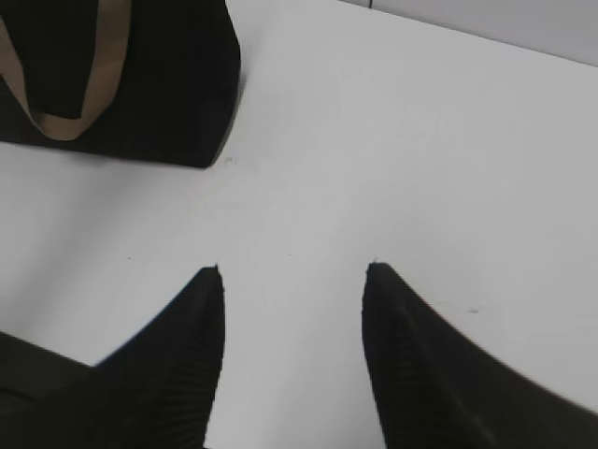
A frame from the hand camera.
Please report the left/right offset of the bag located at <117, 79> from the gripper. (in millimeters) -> 157 to the left
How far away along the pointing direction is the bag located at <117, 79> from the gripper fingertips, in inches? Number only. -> 13.3
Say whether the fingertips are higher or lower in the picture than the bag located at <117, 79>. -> lower
